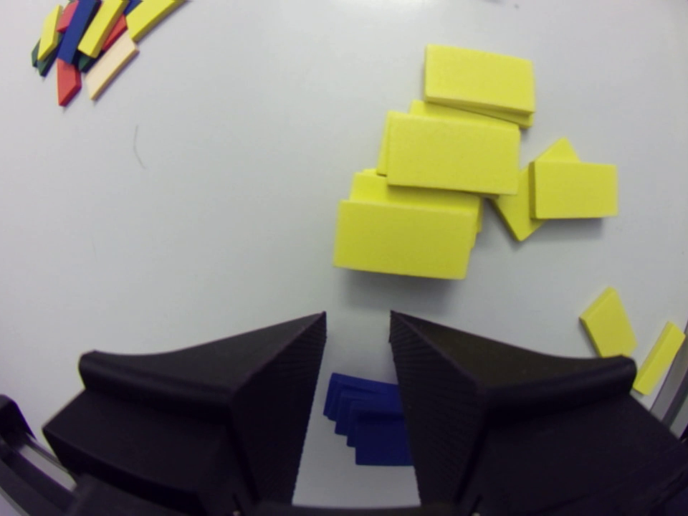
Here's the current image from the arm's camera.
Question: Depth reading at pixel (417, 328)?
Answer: Approximately 9.6 centimeters.

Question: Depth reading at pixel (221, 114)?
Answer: Approximately 11.9 centimeters.

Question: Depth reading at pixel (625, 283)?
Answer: Approximately 11.0 centimeters.

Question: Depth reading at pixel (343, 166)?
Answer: Approximately 11.7 centimeters.

